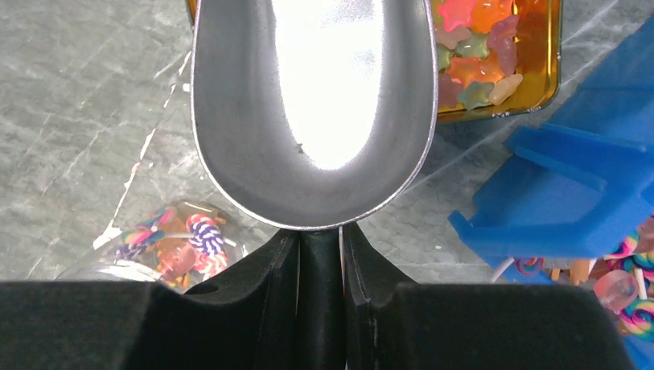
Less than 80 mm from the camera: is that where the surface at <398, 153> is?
no
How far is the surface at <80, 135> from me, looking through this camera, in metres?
0.243 m
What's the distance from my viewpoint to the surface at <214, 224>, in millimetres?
239 mm
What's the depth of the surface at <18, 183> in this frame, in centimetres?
25.7 cm
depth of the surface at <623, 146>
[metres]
0.132 m
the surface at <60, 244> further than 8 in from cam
yes
